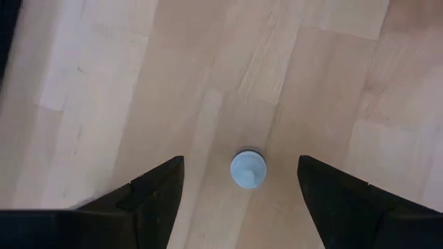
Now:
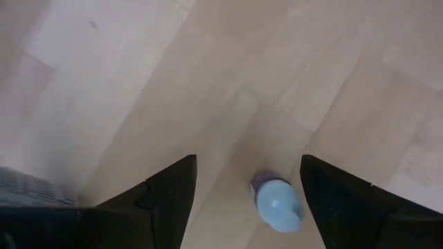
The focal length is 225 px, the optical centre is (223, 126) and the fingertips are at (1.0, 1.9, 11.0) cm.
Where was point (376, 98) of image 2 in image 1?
[322, 61]
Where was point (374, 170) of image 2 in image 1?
[337, 122]
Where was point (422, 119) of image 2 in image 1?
[368, 67]
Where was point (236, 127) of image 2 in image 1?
[210, 120]
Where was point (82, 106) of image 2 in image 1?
[89, 134]
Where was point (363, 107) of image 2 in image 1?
[313, 72]
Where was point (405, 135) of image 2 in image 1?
[356, 85]
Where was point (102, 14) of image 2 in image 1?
[84, 59]
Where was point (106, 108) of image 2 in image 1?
[106, 130]
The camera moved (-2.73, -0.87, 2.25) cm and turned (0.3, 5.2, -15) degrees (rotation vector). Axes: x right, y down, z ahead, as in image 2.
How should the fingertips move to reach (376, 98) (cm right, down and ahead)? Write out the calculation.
Same point in image 1: (322, 61)
Lens distortion: small
Corrected for the turn = (322, 61) rotated by (-0.3, -5.2, 15) degrees = (311, 89)
Shift in x = 311 - 376 = -65 px
Pixels from centre = 311 - 223 = 88 px
Depth = (focal length * move right - pixels from centre * move ahead) / shift = (225 * (-2.73) - 88 * 2.25) / (-65) = (-614.25 - 198) / (-65) = -812.25 / (-65) = 12.5 cm
Right of the camera = (x - centre x) * depth / focal length = (376 - 223) * 12.5 / 225 = 8.5 cm
Down from the camera = (y - centre y) * depth / focal length = (98 - 126) * 12.5 / 225 = -1.6 cm
From the fingertips = (right, down, depth) - fingertips = (8.5, -1.6, 12.5) - (1.0, 1.9, 11.0) = (7.5, -3.5, 1.5) cm
Between the fingers? no
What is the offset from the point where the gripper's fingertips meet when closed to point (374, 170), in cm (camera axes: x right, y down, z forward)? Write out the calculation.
Same point in image 1: (337, 122)
Lens distortion: small
Corrected for the turn = (337, 122) rotated by (-0.3, -5.2, 15) degrees = (310, 149)
Shift in x = 310 - 374 = -64 px
Pixels from centre = 310 - 223 = 87 px
Depth = (focal length * move right - pixels from centre * move ahead) / shift = (225 * (-2.73) - 87 * 2.25) / (-64) = (-614.25 - 195.75) / (-64) = -810 / (-64) = 12.7 cm
Right of the camera = (x - centre x) * depth / focal length = (374 - 223) * 12.7 / 225 = 8.5 cm
Down from the camera = (y - centre y) * depth / focal length = (170 - 126) * 12.7 / 225 = 2.5 cm
From the fingertips = (right, down, depth) - fingertips = (8.5, 2.5, 12.7) - (1.0, 1.9, 11.0) = (7.5, 0.6, 1.7) cm
Between the fingers? no
